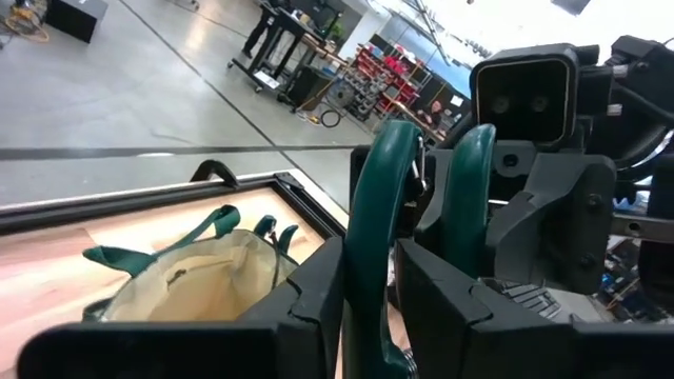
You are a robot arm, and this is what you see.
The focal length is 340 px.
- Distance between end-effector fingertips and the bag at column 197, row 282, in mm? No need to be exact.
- Around 268 millimetres
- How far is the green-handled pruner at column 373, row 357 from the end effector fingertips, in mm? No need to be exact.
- Around 31 millimetres
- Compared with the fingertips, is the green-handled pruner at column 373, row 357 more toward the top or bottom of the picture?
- Bottom
